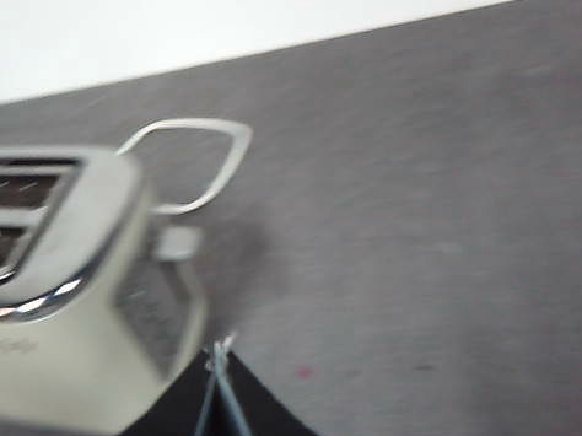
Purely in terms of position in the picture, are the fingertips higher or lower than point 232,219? lower
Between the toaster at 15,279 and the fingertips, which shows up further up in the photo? the toaster at 15,279
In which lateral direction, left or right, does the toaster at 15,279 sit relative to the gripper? left
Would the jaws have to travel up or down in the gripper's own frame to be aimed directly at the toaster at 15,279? down
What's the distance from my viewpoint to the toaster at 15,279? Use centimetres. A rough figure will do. 33 centimetres
